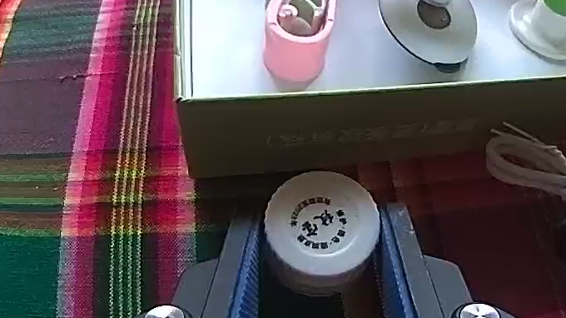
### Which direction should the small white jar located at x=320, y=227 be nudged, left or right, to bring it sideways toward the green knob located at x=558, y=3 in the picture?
right

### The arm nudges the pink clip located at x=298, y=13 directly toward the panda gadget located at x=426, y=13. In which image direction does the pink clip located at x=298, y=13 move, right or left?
right

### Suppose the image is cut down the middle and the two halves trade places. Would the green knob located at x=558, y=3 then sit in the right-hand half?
no

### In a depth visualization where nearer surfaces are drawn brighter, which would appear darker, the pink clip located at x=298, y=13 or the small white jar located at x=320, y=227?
the pink clip

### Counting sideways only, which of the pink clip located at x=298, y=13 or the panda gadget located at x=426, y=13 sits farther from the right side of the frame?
the pink clip

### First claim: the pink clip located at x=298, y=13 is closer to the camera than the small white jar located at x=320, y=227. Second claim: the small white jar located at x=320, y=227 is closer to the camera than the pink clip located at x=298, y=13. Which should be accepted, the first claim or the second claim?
the second claim

